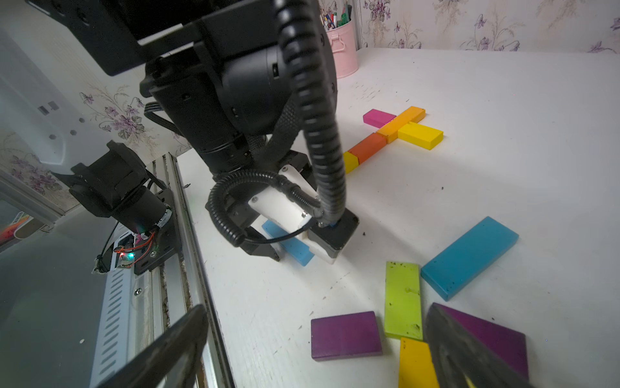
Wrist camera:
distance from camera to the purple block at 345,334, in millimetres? 187 millimetres
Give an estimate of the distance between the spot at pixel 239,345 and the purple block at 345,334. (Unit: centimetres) 11.1 centimetres
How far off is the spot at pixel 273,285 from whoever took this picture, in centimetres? 25.3 centimetres
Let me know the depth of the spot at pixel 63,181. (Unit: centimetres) 28.1 centimetres
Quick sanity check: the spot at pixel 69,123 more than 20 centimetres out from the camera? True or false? true
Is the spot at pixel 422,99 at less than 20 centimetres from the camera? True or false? false
